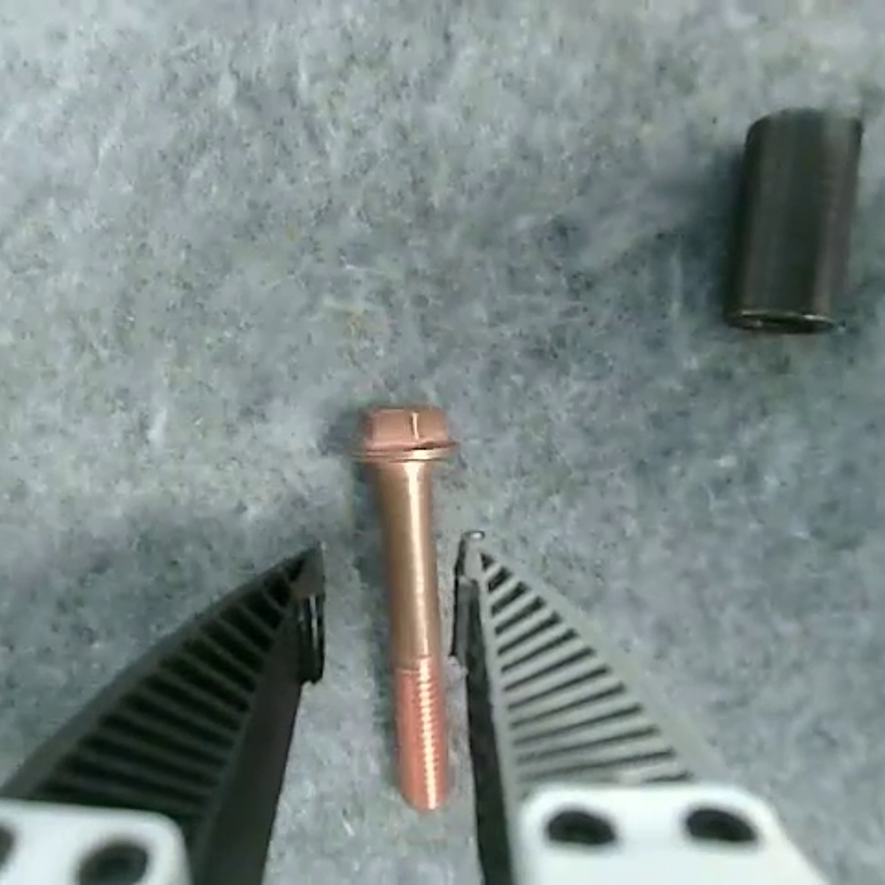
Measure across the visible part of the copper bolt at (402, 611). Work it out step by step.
True span ≈ 6.9 cm
Edges: (399, 776), (407, 408)
Apparent span = sqrt((407 - 399)^2 + (776 - 408)^2) = 368 px
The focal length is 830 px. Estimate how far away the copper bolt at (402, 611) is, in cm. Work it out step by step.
Depth = focal length * true span / apparent span = 830 * 6.9 / 368 = 15.6 cm
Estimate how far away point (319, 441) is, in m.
0.161
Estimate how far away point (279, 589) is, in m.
0.122
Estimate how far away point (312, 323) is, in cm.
16.2
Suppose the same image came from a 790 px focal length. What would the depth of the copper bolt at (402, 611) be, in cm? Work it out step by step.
Depth = focal length * true span / apparent span = 790 * 6.9 / 368 = 14.8 cm
